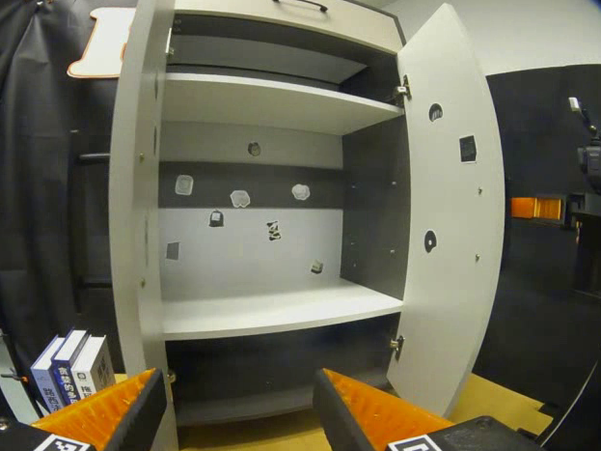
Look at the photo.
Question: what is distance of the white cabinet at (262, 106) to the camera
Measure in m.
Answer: approximately 0.565 m

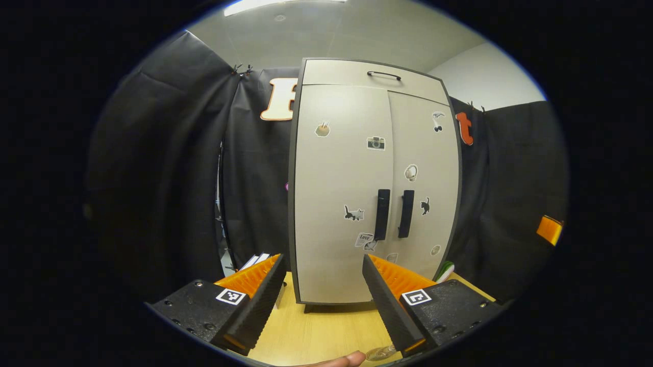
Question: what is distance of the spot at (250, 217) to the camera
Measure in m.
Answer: approximately 0.737 m

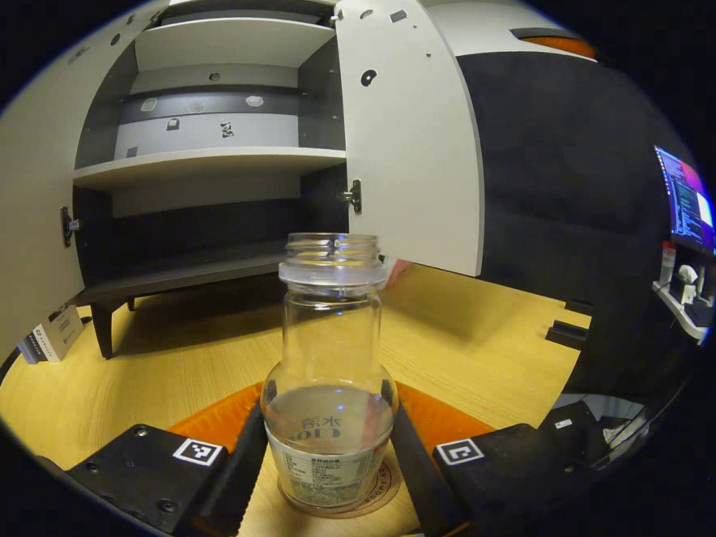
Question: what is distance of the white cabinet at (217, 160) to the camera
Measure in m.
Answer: approximately 0.313 m

